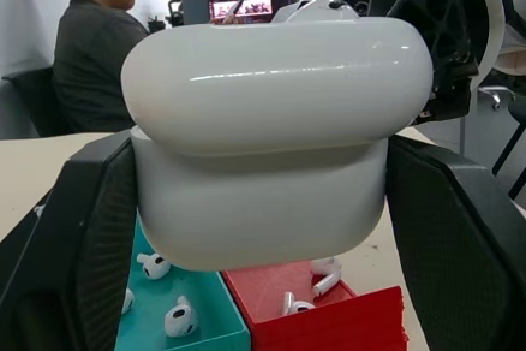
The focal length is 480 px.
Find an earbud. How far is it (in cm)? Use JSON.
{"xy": [181, 320], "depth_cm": 24.7}
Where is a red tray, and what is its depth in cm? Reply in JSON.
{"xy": [352, 331], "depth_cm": 21.4}
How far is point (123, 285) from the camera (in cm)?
8.3
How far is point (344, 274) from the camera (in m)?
0.302
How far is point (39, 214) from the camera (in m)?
0.071
